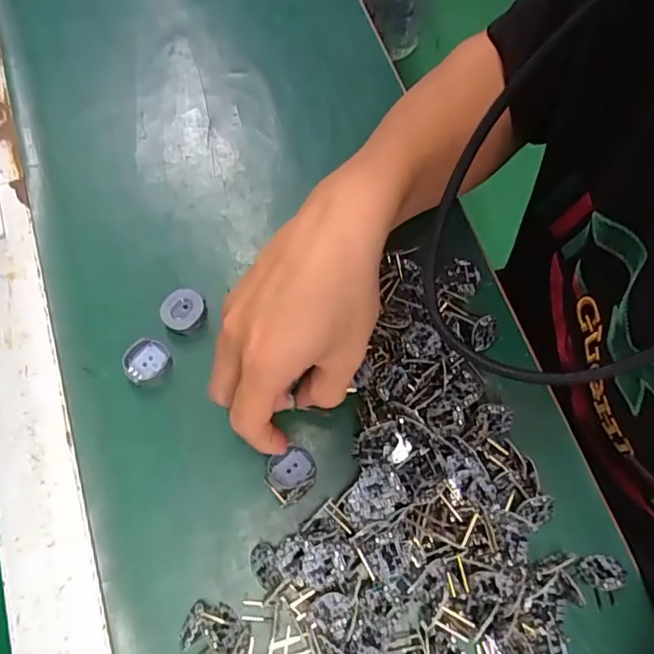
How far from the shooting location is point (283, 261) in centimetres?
26.5

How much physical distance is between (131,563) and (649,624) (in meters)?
0.30

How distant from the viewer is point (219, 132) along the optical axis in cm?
41.3

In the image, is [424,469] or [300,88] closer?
[424,469]

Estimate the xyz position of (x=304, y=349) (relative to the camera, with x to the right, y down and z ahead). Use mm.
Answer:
(-11, 11, 257)

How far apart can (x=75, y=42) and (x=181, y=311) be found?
28.2 cm

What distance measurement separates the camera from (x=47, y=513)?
0.32 m

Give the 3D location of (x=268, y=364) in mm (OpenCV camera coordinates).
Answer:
(-28, 18, 258)

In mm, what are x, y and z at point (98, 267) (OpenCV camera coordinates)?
(-156, -40, 372)

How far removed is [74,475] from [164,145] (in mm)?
242

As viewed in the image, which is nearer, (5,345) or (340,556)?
(340,556)

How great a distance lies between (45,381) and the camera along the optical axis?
0.34 metres

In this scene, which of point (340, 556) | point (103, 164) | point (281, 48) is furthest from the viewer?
point (281, 48)

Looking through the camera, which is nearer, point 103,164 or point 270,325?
point 270,325

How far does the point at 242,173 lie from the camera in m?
0.40

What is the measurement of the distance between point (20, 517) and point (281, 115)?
0.33 meters

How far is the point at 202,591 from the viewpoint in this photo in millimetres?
307

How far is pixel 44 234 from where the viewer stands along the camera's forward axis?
0.38 meters

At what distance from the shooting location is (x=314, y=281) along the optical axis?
25.7 cm

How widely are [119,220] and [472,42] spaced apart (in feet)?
0.91

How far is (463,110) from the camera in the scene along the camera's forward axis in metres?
0.33

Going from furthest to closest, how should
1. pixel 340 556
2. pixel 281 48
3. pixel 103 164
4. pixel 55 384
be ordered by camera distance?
pixel 281 48, pixel 103 164, pixel 55 384, pixel 340 556
